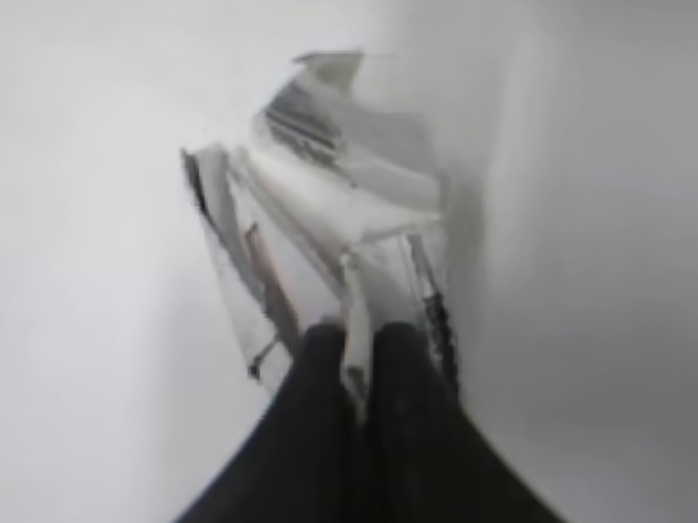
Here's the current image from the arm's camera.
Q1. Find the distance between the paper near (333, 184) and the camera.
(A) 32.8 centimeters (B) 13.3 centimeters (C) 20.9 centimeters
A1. B

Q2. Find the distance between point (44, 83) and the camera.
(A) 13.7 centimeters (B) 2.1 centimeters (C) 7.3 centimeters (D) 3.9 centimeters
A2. A

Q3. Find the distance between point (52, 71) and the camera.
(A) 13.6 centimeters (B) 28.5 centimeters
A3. A

